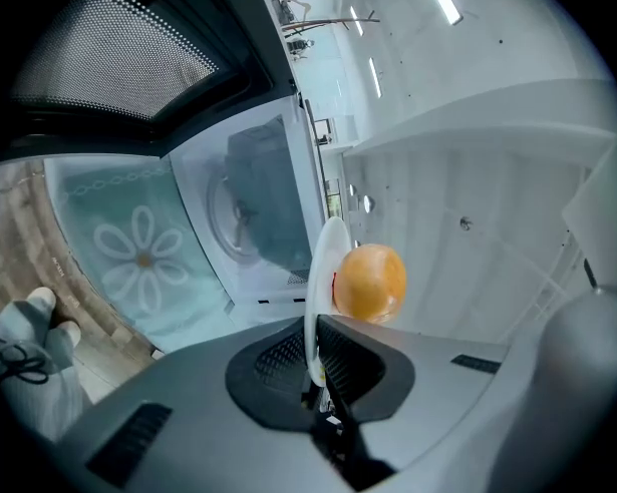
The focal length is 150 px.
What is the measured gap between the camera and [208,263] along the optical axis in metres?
0.281

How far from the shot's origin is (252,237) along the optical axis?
382 mm

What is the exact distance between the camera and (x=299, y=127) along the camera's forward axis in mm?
155

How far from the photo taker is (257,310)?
30.0 cm

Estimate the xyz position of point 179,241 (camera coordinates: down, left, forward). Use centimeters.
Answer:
(-0.8, 22.6, 21.8)

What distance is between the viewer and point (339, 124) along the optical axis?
3733 mm

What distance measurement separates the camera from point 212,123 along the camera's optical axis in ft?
0.463

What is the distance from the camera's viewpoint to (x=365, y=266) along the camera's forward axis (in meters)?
0.129

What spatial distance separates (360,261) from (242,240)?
288mm

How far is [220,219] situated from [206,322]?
203 mm

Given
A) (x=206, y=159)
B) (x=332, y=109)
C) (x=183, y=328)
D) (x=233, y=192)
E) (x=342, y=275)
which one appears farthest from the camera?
(x=332, y=109)

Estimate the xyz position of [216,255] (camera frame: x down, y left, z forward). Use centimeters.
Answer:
(1.6, 17.4, 26.0)

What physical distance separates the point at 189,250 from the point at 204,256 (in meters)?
0.037

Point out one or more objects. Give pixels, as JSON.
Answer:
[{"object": "teal flowered tablecloth", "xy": [128, 260]}]

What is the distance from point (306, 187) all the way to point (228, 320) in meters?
0.328

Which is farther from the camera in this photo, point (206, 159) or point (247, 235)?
point (247, 235)

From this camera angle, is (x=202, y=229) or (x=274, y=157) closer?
(x=202, y=229)

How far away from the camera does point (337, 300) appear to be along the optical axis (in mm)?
138
